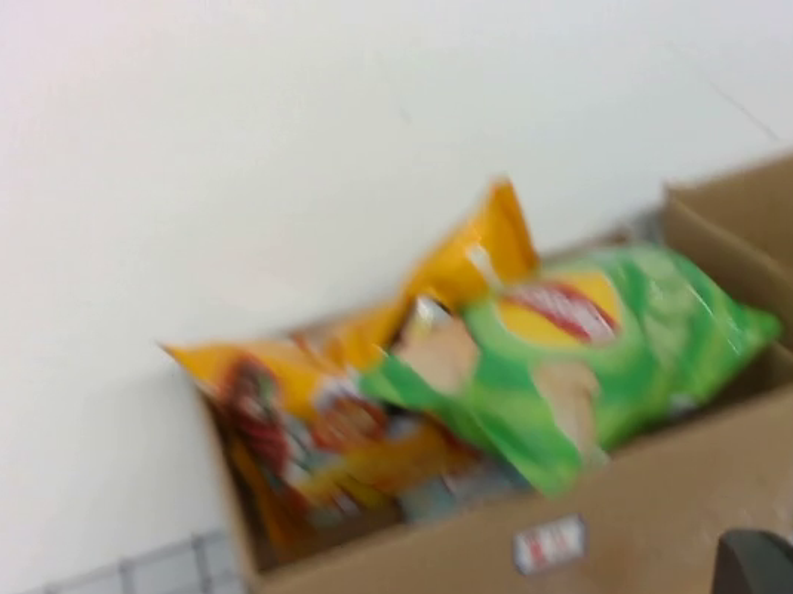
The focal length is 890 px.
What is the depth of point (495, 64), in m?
0.538
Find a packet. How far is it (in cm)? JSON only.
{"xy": [549, 371], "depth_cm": 42.3}
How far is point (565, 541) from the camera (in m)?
0.449
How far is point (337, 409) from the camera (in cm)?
49.8
